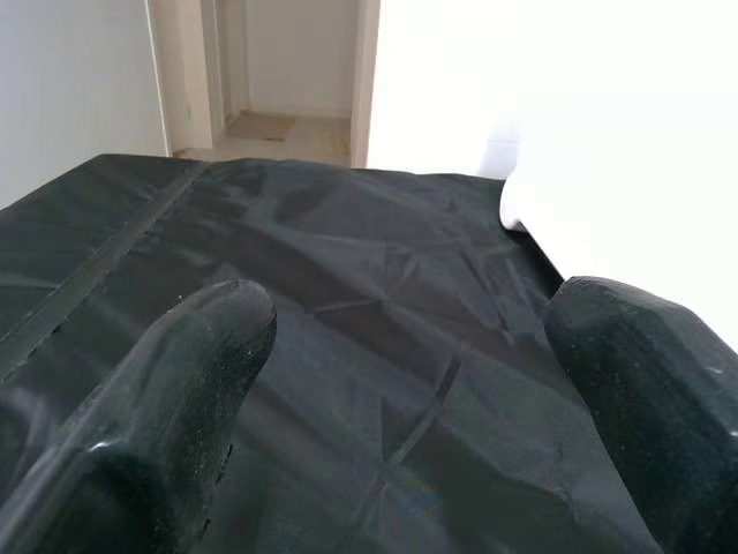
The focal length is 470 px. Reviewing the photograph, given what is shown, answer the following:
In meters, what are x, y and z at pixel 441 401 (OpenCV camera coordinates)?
(0.034, 0.062, 0.230)

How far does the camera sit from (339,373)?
9.35 inches

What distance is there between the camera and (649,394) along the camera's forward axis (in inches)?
2.68

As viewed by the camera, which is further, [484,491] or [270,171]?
[270,171]

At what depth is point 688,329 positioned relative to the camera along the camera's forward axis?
0.068m

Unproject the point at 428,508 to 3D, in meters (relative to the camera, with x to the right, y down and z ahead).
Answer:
(0.022, 0.092, 0.184)

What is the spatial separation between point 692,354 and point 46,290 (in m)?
0.317

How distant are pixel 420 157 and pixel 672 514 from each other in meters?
0.500

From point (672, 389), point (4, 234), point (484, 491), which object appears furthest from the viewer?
point (4, 234)

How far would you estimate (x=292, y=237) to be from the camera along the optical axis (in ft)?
1.164

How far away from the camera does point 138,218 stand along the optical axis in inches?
14.31

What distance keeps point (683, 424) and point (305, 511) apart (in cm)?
15.1

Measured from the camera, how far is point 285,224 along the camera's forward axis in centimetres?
37.3

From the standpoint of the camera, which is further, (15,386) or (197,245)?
(197,245)

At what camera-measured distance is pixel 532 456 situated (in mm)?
212

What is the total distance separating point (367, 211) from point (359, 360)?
189mm

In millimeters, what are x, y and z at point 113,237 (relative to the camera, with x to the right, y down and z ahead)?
(-186, -27, 335)

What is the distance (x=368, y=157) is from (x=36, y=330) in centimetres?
39.2

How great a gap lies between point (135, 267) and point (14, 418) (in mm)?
127

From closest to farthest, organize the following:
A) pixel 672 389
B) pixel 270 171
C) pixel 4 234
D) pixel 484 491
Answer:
pixel 672 389 < pixel 484 491 < pixel 4 234 < pixel 270 171

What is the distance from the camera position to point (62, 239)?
1.076 feet

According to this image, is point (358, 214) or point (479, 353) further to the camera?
point (358, 214)

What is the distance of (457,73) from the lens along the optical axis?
510 mm
